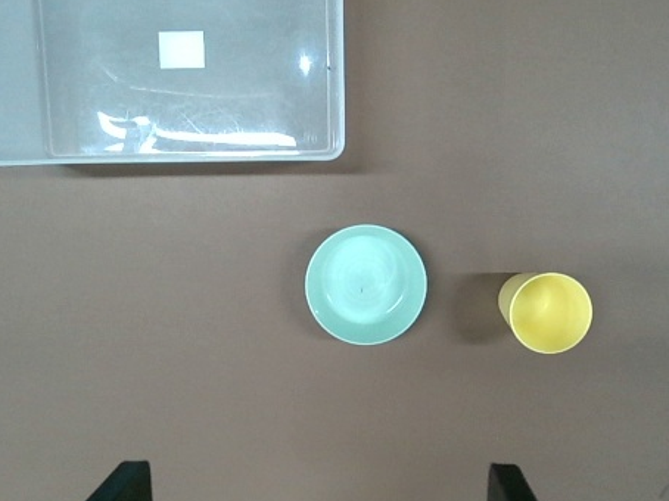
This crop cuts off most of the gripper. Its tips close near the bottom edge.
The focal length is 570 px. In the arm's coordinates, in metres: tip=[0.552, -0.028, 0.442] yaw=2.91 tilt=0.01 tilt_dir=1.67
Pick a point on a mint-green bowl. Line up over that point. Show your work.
Mint-green bowl: at (366, 279)
Going straight down, the gripper lands at: (344, 299)
Gap right in the picture ≈ 0.023 m
Gap up in the picture ≈ 0.021 m
Picture right, in the arm's axes = (cos(yaw), sin(yaw)) = (cos(2.91), sin(2.91)) = (-0.973, 0.230)
Picture up, in the arm's axes = (-sin(yaw), cos(yaw)) = (-0.230, -0.973)
Move = gap right · picture right + gap up · picture up = 0.023 · (-0.973, 0.230) + 0.021 · (-0.230, -0.973) = (-0.027, -0.015) m
Goal = tip + move = (0.552, -0.028) + (-0.027, -0.015) = (0.525, -0.043) m
Distance to move = √((-0.027)² + (-0.015)²) = 0.031 m
Already lined up (within 0.02 m)? 0.031 ≥ 0.02, so no
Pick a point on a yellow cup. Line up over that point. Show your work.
Yellow cup: at (545, 308)
Going straight down, the gripper lands at: (344, 299)
Gap right in the picture ≈ 0.199 m
Gap up in the picture ≈ -0.008 m
Picture right, in the arm's axes = (cos(yaw), sin(yaw)) = (cos(2.91), sin(2.91)) = (-0.973, 0.230)
Picture up, in the arm's axes = (-sin(yaw), cos(yaw)) = (-0.230, -0.973)
Move = gap right · picture right + gap up · picture up = 0.199 · (-0.973, 0.230) + (-0.008) · (-0.230, -0.973) = (-0.192, 0.054) m
Goal = tip + move = (0.552, -0.028) + (-0.192, 0.054) = (0.360, 0.026) m
Distance to move = √((-0.192)² + 0.054²) = 0.199 m
Already lined up (within 0.02 m)? 0.199 ≥ 0.02, so no
